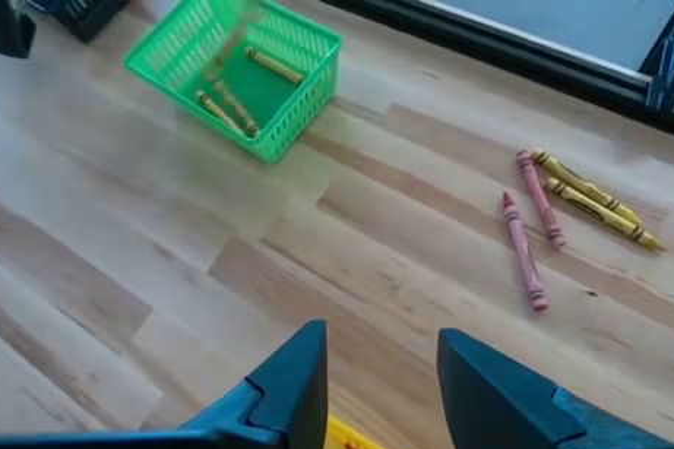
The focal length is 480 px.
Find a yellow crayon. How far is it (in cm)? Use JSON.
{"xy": [556, 187], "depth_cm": 35.0}
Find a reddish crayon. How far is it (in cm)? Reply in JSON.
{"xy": [527, 265], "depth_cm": 33.4}
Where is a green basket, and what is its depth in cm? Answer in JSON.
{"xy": [170, 57], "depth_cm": 41.0}
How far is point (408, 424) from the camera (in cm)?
31.6
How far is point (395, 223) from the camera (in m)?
0.366
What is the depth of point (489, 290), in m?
0.338
